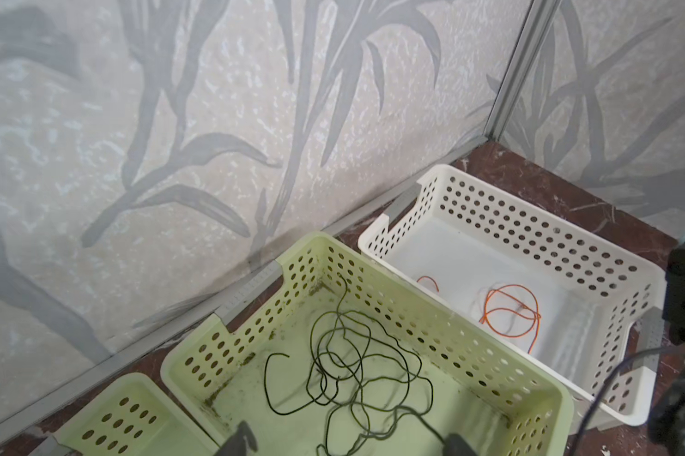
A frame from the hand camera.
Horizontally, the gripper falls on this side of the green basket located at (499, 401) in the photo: left
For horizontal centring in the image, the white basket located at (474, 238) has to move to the left.
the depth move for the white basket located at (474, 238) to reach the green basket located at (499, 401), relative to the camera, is closer
